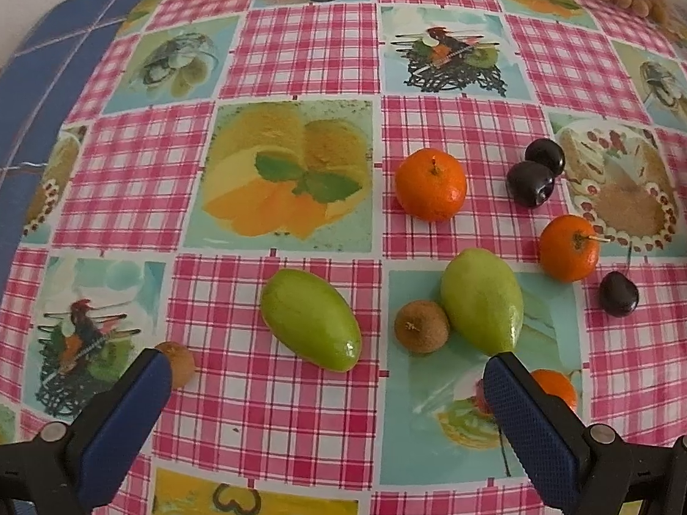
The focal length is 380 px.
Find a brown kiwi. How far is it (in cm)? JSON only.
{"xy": [421, 325], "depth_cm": 16.3}
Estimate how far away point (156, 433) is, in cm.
17.5
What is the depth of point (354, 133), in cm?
23.8
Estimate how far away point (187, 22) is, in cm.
31.4
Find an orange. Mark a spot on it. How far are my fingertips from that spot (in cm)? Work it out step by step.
Where the fingertips would meet: at (323, 340), depth ~ 13.1 cm
Orange: at (431, 182), depth ~ 18.2 cm
Ahead = object depth - fingertip depth = 18.2 - 13.1 = 5.1 cm
Right of the fingertips ~ 5.4 cm
Down from the fingertips ~ -6.5 cm
Straight-line distance = sqrt(ahead**2 + right**2 + down**2) = sqrt(5.1**2 + 5.4**2 + (-6.5)**2) = 9.9 cm
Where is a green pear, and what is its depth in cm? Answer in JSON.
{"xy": [478, 287], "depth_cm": 15.8}
